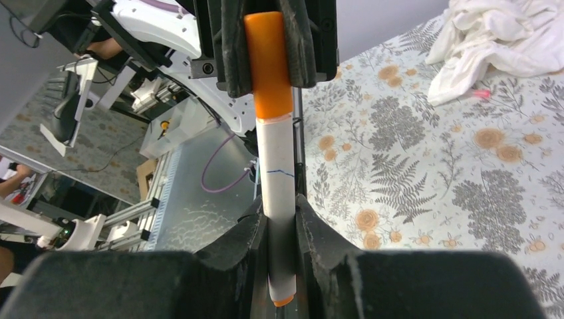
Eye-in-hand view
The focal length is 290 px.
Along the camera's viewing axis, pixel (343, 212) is 53.4 cm out.
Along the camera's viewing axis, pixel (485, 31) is 49.0 cm out.
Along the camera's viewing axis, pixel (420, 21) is 73.0 cm out.
